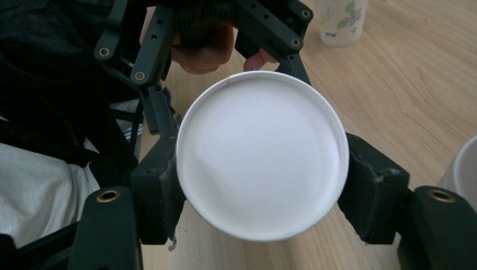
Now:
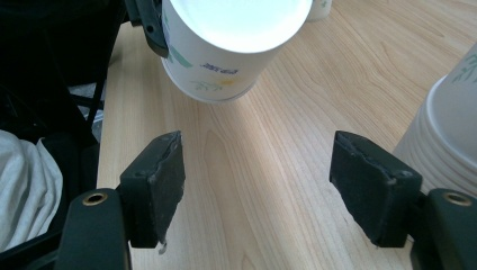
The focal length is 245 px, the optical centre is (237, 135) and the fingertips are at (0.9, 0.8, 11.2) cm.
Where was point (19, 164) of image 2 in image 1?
[68, 191]
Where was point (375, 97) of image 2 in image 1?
[409, 131]
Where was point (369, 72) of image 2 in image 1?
[403, 102]
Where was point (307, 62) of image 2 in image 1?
[336, 91]
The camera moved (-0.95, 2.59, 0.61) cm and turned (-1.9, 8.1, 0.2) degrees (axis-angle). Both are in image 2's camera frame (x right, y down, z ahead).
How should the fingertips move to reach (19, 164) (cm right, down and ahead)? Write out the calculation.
Match in image 1: (68, 191)
Lens distortion: small
With the camera's turn undone = (68, 191) rotated by (1.9, -8.1, -0.2) degrees = (13, 189)
Disparity in y = 189 - 164 = 25 px
Pixels from centre = 189 - 135 = 54 px
Depth = (focal length * move down - pixels from centre * move ahead) / disparity = (245 * 2.59 - 54 * 0.61) / 25 = (634.55 - 32.94) / 25 = 601.61 / 25 = 24.1 cm
Right of the camera ~ -21.7 cm
Down from the camera ~ 2.9 cm
Offset = (right, down, depth) - fingertips = (-21.7, 2.9, 24.1) - (0.9, 0.8, 11.2) = (-22.6, 2.1, 12.9) cm
Between the fingers? no
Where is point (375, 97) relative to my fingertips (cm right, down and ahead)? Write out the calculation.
Match in image 1: (409, 131)
Lens distortion: small
With the camera's turn undone = (409, 131) rotated by (1.9, -8.1, -0.2) degrees = (362, 123)
Disparity in y = 123 - 97 = 26 px
Pixels from centre = 123 - 135 = -12 px
Depth = (focal length * move down - pixels from centre * move ahead) / disparity = (245 * 2.59 - (-12) * 0.61) / 26 = (634.55 - (-7.32)) / 26 = 641.87 / 26 = 24.7 cm
Right of the camera = (x - centre x) * depth / focal length = (375 - 237) * 24.7 / 245 = 13.9 cm
Down from the camera = (y - centre y) * depth / focal length = (97 - 135) * 24.7 / 245 = -3.8 cm
Offset = (right, down, depth) - fingertips = (13.9, -3.8, 24.7) - (0.9, 0.8, 11.2) = (13.0, -4.6, 13.5) cm
Between the fingers? no
